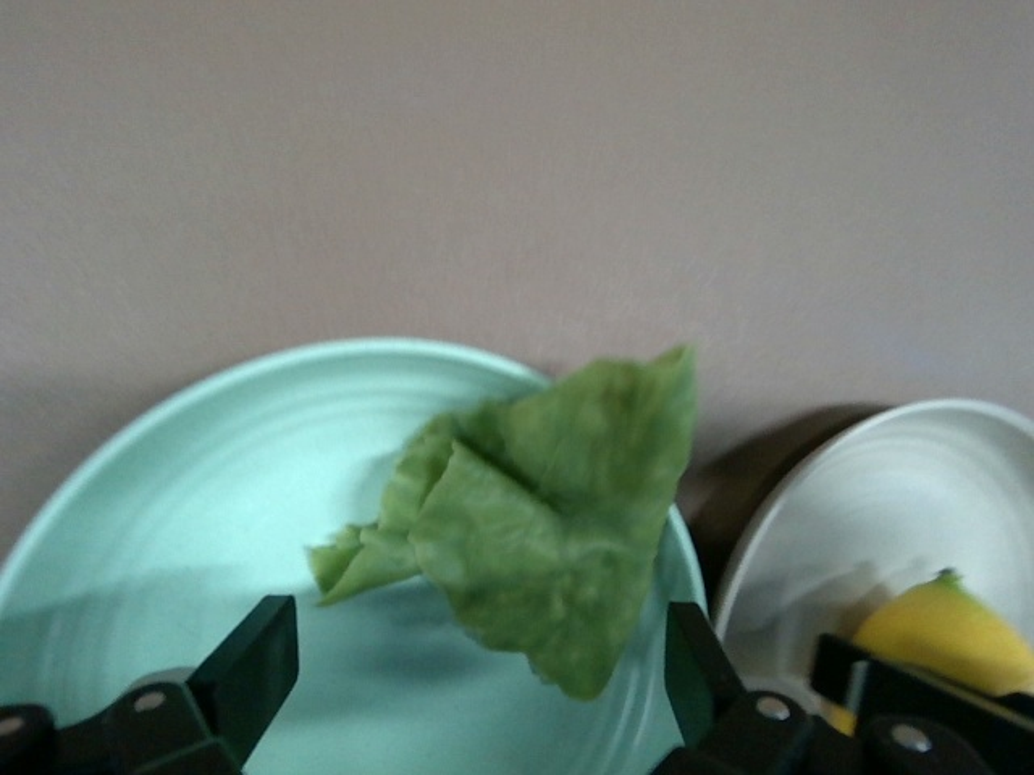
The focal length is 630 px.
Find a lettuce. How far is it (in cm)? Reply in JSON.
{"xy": [542, 517], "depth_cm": 18.1}
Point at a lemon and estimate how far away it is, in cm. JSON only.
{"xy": [954, 625], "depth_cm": 22.9}
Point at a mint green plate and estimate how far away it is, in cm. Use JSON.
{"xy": [194, 501], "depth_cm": 17.2}
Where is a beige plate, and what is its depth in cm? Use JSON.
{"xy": [873, 501], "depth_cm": 24.8}
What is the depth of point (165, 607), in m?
0.17
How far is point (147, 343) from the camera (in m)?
0.18
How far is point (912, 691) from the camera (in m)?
0.18
